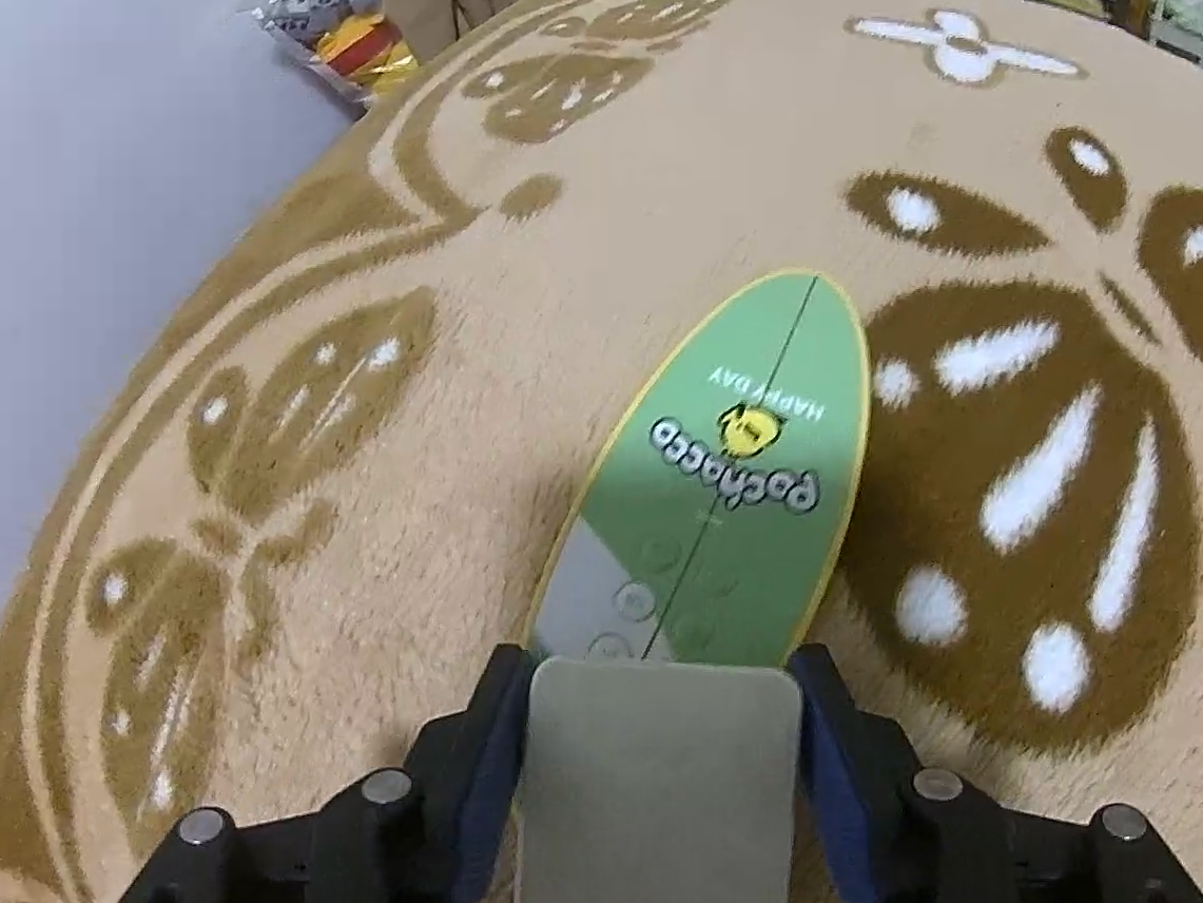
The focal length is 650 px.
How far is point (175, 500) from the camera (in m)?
0.186
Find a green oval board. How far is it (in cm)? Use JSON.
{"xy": [701, 540], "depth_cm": 12.9}
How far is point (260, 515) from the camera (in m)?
0.172
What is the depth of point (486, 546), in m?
0.147
